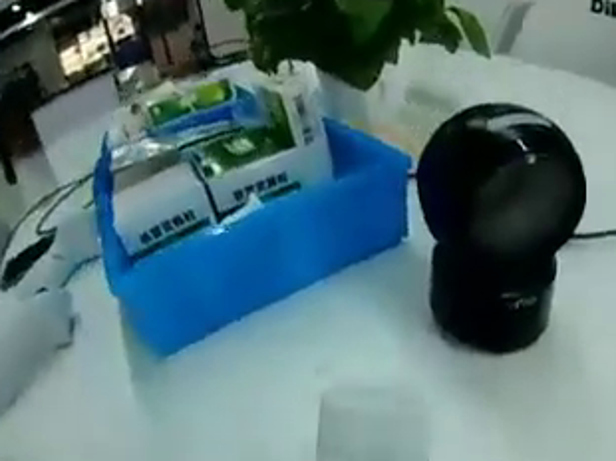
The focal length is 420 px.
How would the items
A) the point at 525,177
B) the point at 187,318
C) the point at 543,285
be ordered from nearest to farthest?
the point at 525,177, the point at 543,285, the point at 187,318

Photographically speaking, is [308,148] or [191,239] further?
[308,148]

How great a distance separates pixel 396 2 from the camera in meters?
0.47

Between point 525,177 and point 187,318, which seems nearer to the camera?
point 525,177

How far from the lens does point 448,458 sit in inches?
7.10

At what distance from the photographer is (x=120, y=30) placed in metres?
5.06

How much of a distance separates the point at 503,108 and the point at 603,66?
8.535 ft

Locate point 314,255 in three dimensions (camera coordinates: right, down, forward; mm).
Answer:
(5, 18, 305)

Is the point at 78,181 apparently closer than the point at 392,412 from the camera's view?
No

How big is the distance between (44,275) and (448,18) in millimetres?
591

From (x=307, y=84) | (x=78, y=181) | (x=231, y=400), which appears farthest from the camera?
(x=78, y=181)

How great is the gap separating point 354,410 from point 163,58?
630.8 cm

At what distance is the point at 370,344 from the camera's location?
257mm

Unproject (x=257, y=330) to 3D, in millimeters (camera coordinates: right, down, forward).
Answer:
(-36, 69, 289)

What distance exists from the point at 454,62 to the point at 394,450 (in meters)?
1.04

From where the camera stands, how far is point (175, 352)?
0.29 m

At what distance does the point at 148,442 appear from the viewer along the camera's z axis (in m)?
0.23

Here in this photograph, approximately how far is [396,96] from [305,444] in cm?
57.9

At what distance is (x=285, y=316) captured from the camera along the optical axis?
0.968 feet

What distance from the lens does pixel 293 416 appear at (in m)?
0.22

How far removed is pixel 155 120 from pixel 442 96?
1.511 ft

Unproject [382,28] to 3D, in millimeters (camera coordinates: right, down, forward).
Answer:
(80, -257, 479)

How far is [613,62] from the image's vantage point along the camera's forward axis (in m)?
1.89
